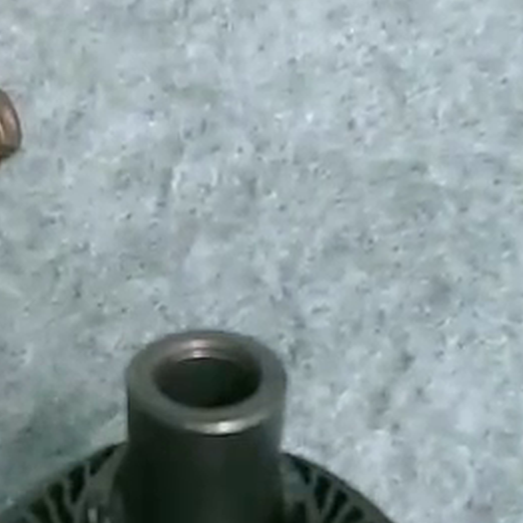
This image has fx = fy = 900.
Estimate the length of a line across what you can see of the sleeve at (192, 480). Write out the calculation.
Physical size: about 2.1 cm
Edge pixels: (119, 477), (282, 484)
Apparent size = sqrt((282 - 119)^2 + (484 - 477)^2) = 163 px
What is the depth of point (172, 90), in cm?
21.4
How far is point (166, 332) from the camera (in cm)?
18.4
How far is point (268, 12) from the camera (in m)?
0.221
